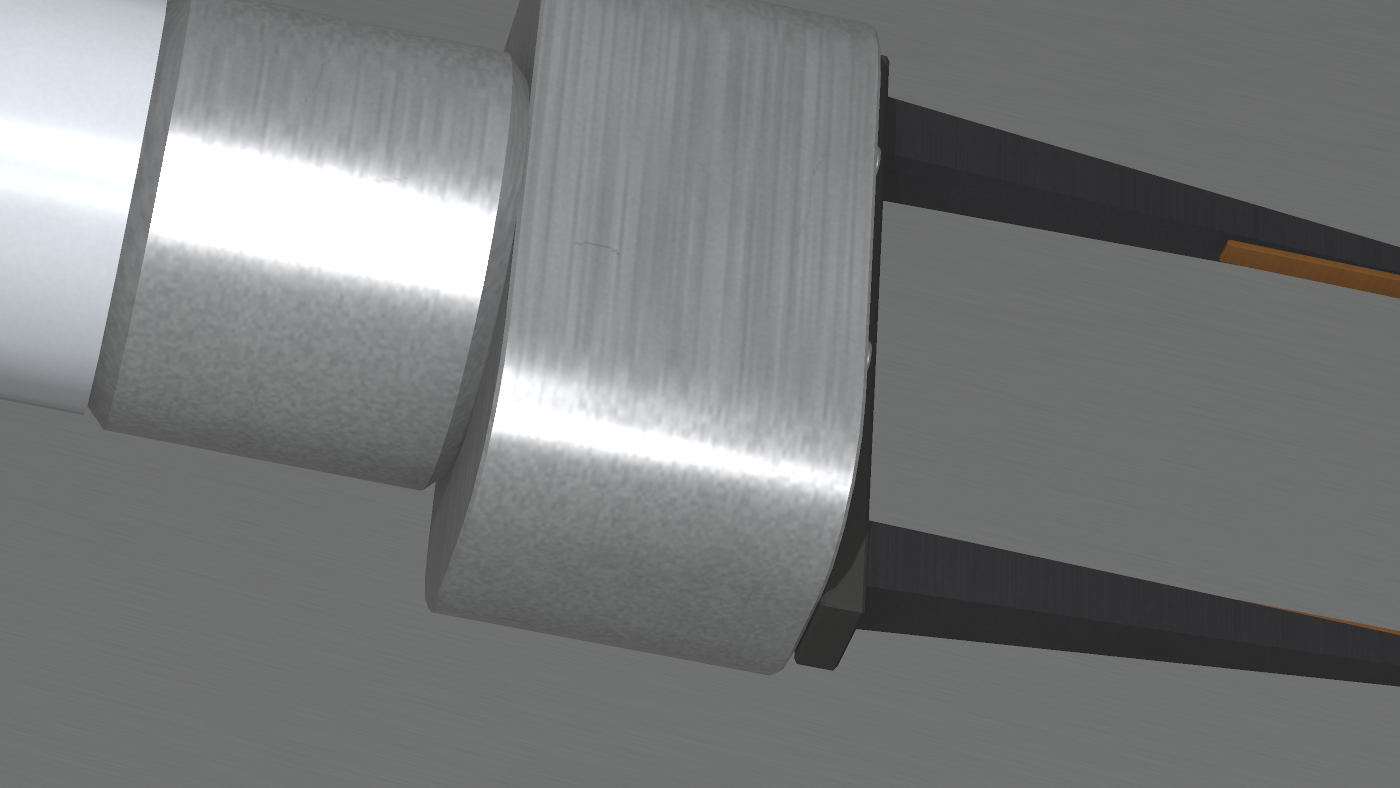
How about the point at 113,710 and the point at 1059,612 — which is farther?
the point at 113,710

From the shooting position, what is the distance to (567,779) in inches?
74.05

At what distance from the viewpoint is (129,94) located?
560mm

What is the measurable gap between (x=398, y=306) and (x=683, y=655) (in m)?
0.06

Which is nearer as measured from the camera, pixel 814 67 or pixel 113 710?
pixel 814 67

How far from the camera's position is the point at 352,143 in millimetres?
563

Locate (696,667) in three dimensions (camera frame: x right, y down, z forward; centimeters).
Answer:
(-0.2, 12.2, 192.7)

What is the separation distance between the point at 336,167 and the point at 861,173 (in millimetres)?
73

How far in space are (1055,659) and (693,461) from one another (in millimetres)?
1395

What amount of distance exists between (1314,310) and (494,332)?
1.56 meters

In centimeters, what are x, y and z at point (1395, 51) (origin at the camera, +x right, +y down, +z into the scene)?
(35.8, -17.6, 222.8)

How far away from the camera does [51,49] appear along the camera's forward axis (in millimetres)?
561

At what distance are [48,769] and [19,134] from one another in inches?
53.09

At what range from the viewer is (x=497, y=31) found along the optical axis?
87.22 inches

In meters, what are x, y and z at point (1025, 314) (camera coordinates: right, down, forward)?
(0.157, -0.038, 2.087)

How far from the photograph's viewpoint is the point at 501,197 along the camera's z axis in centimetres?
56.5

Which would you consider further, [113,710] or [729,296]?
[113,710]

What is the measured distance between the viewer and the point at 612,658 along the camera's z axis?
1929mm

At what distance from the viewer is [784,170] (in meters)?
0.58

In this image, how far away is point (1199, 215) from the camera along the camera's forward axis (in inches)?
24.70

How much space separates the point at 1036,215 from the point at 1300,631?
0.08 m
